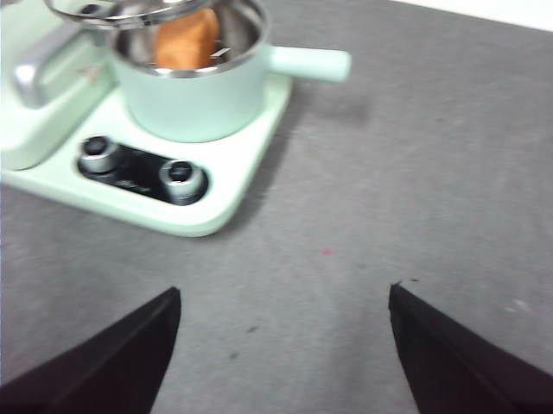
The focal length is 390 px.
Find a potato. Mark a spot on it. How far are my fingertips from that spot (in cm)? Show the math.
Where the fingertips would meet: pixel (286, 298), depth ≈ 12.3 cm
Potato: pixel (187, 39), depth ≈ 36.8 cm
Forward = object depth - fingertip depth = 36.8 - 12.3 = 24.5 cm
Right of the fingertips ≈ -9.1 cm
Down from the fingertips ≈ -18.7 cm
Distance = √(forward² + right² + down²) = √(24.5² + (-9.1)² + (-18.7)²) = 32.1 cm
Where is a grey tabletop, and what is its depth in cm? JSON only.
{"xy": [414, 198], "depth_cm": 44.3}
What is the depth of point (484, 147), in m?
0.495
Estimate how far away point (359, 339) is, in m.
0.348
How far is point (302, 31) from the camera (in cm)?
62.6
